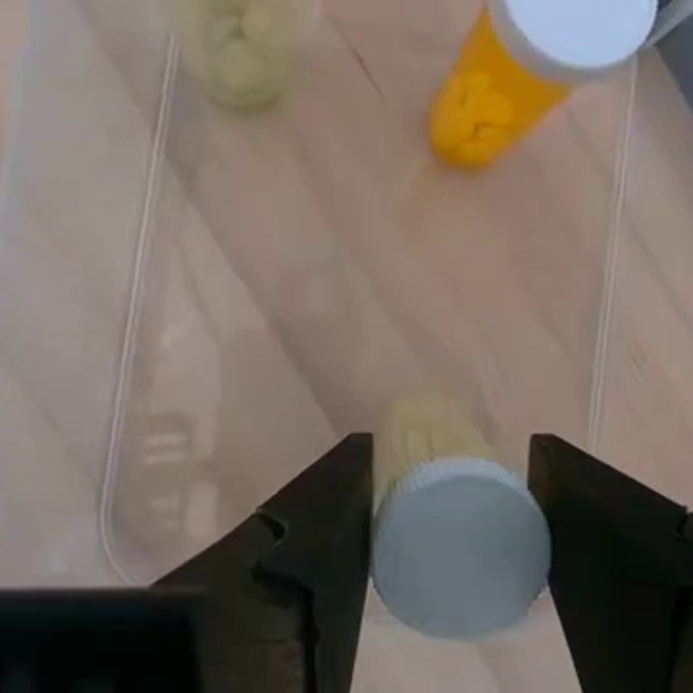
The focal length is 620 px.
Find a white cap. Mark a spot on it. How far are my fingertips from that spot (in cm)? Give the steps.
Where the fingertips would meet: pixel (460, 454), depth ~ 10.9 cm
White cap: pixel (462, 532), depth ~ 8.7 cm
Forward = object depth - fingertip depth = 8.7 - 10.9 = -2.2 cm
Right of the fingertips ~ -0.2 cm
Down from the fingertips ~ 0.7 cm
Total distance = sqrt(forward**2 + right**2 + down**2) = sqrt((-2.2)**2 + (-0.2)**2 + 0.7**2) = 2.3 cm
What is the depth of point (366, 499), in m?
0.086
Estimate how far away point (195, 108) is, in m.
0.153
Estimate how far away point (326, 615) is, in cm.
6.4
